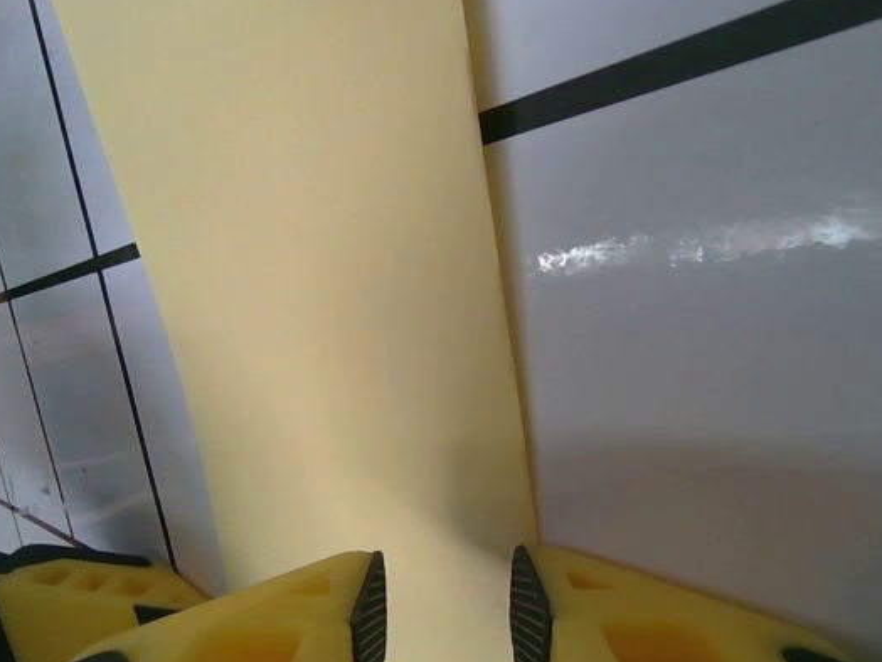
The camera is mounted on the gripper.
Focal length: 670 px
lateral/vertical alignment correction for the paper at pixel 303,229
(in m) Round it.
0.02 metres to the left and 0.04 metres up, roughly.
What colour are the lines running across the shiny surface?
The lines are black.
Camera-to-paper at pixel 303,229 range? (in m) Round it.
Roughly 0.11 metres.
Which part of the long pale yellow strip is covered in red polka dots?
None of it is, as the visible part of the pale yellow strip is plain with no polka dots.
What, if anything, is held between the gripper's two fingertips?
Nothing is gripped between the fingertips; there is an open gap between them.
